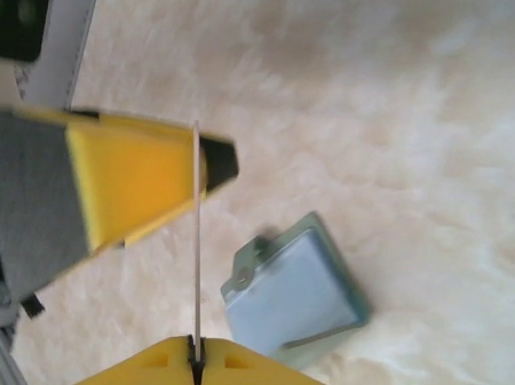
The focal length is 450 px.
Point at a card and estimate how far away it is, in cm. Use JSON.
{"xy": [293, 291], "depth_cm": 30.3}
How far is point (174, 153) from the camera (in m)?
0.130
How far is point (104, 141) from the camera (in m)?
0.122
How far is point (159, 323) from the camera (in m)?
0.419
